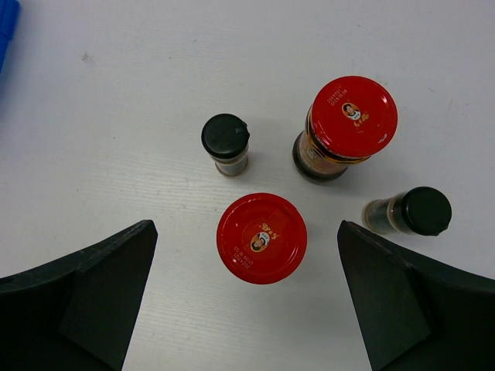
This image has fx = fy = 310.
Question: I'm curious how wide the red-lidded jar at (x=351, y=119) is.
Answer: 2.4 in

